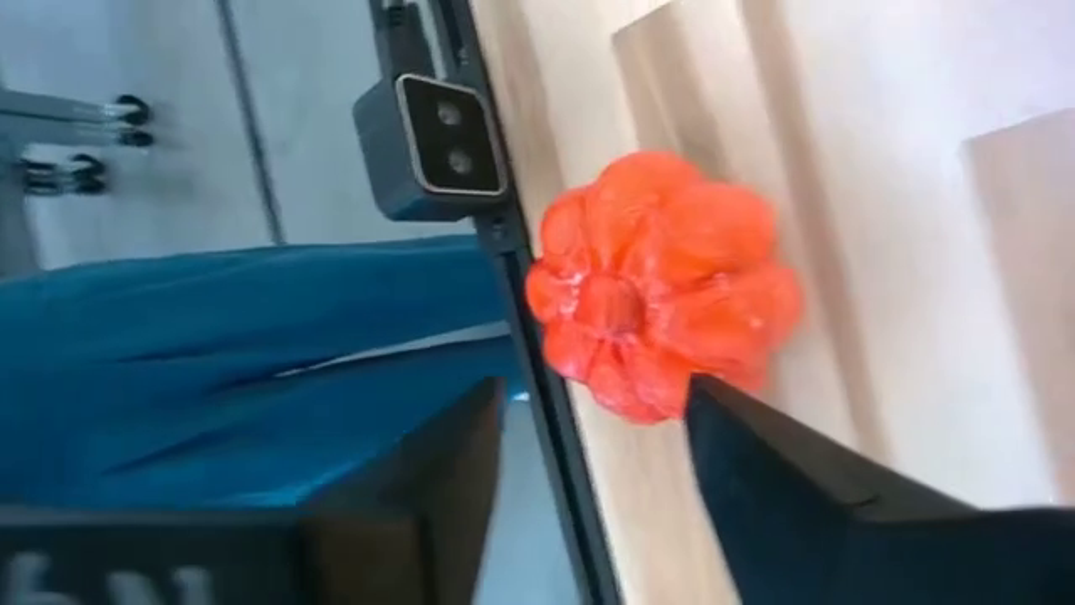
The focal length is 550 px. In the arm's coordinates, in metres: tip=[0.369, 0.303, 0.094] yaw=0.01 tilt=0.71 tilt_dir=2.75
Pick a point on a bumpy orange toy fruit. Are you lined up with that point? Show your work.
Bumpy orange toy fruit: at (665, 301)
Where the gripper would land if lowered vertically: (677, 368)
Gap right in the image: about -0.003 m
Gap up in the image: about 0.017 m
Image right, in the arm's axes = (cos(yaw), sin(yaw)) = (cos(0.01), sin(0.01)) = (1.000, 0.010)
Image up, in the arm's axes = (-sin(yaw), cos(yaw)) = (-0.010, 1.000)
Move = gap right * image right + gap up * image up = -0.003 * (1.000, 0.010) + 0.017 * (-0.010, 1.000) = (-0.003, 0.017) m
New position = tip + move = (0.369, 0.303) + (-0.003, 0.017) = (0.366, 0.320) m
Length of the move = sqrt((-0.003)^2 + 0.017^2) = 0.017 m
Lined up (within 0.02 m)? 0.017 < 0.02, so yes
